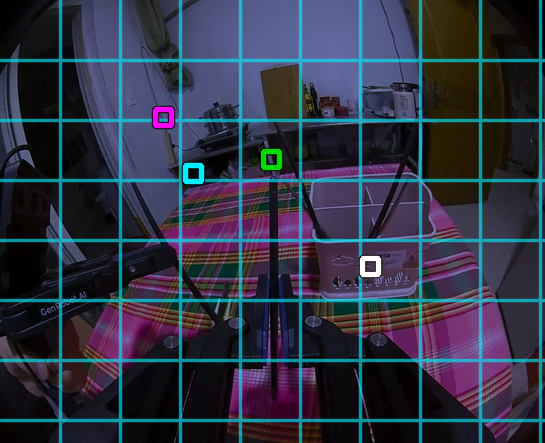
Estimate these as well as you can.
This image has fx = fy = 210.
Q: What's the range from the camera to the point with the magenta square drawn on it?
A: 126.4 centimeters
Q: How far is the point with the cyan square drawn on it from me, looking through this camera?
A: 157.3 centimeters
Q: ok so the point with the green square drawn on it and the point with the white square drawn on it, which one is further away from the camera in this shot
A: The point with the green square drawn on it
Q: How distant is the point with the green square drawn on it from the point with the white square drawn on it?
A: 117.9 centimeters
